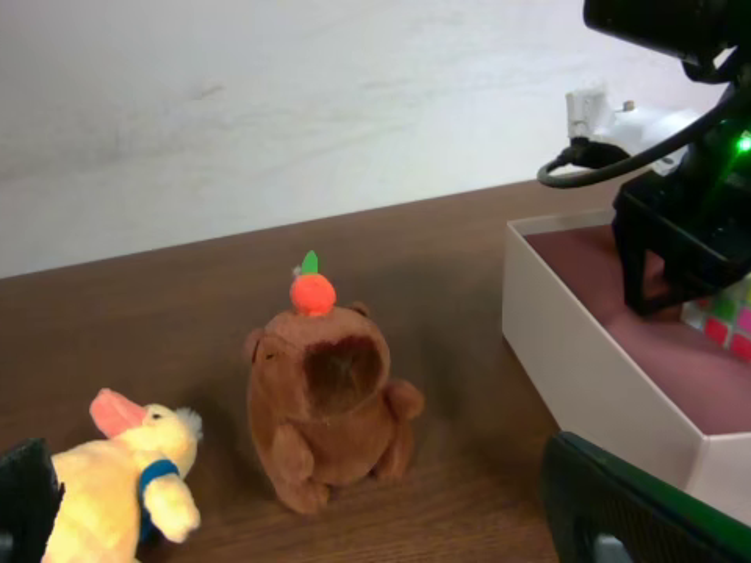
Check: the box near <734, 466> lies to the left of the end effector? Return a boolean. False
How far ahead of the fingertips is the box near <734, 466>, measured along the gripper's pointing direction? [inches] Counting only the direction the gripper points, the box near <734, 466> is ahead of the jaw tips by 2.3 in.
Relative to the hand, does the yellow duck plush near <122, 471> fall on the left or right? The lateral correction needed for the yellow duck plush near <122, 471> is to the left.
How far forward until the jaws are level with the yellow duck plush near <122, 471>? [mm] For the fingertips to be even with the yellow duck plush near <122, 471>, the arm must advance 121 mm.
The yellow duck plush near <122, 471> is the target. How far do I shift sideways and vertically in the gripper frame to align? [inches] To center the yellow duck plush near <122, 471> on the tool axis, the gripper moves 3.6 in left and 5.1 in down.
